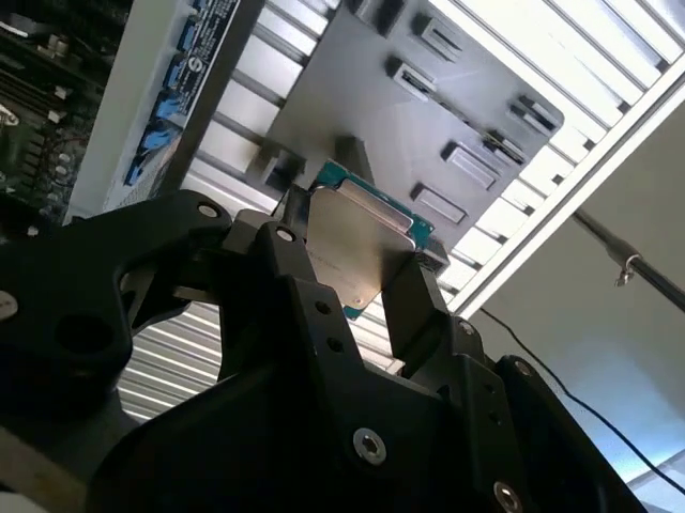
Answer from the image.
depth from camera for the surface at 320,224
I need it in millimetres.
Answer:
About 145 mm from the camera.
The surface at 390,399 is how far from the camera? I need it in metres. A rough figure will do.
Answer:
It's roughly 0.08 m from the lens.
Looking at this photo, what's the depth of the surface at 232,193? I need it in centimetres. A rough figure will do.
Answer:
The camera is 41 cm from the surface at 232,193.
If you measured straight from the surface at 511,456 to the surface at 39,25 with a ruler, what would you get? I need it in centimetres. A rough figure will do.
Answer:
approx 33 cm
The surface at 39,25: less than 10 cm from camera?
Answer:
No.
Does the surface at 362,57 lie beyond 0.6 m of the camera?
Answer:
No.
